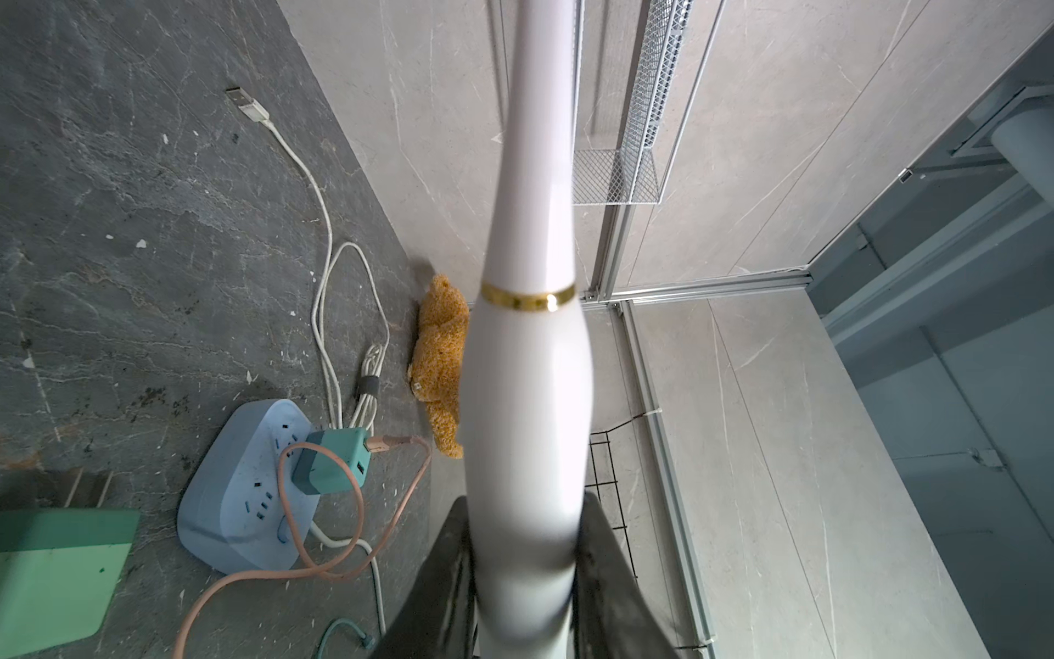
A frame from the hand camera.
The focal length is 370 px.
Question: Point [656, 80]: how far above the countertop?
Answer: Around 40.0 centimeters.

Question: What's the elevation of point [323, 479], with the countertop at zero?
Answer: Around 5.3 centimeters.

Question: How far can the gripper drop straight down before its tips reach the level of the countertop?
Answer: Around 21.3 centimeters.

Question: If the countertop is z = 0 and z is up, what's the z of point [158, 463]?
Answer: Around 0.0 centimeters.

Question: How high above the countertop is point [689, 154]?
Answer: Around 49.6 centimeters.

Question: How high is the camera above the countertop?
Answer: Around 21.8 centimeters.

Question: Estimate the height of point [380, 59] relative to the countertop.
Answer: Around 7.3 centimeters.

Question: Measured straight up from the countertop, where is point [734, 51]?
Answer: Around 50.3 centimeters.

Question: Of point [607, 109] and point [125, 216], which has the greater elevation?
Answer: Point [607, 109].

